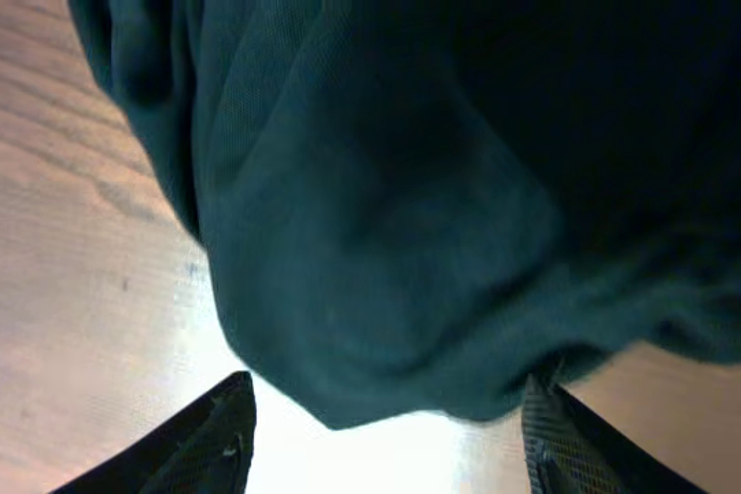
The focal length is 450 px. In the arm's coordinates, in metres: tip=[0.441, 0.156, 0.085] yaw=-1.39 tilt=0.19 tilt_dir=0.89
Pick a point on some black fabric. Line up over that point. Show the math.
Black fabric: pixel (498, 185)
Spot straight below the gripper: (410, 310)
Gap right in the picture ≈ 0.025 m
Gap up in the picture ≈ 0.040 m
Picture right, in the arm's axes = (cos(yaw), sin(yaw)) = (cos(-1.39), sin(-1.39)) = (0.180, -0.984)
Picture up, in the arm's axes = (-sin(yaw), cos(yaw)) = (0.984, 0.180)
Move = gap right × picture right + gap up × picture up = 0.025 × (0.180, -0.984) + 0.040 × (0.984, 0.180) = (0.044, -0.017) m
Target = tip + move = (0.441, 0.156) + (0.044, -0.017) = (0.485, 0.139) m
Distance to move = √(0.044² + (-0.017)²) = 0.047 m
Already lined up (within 0.02 m)? 0.047 ≥ 0.02, so no
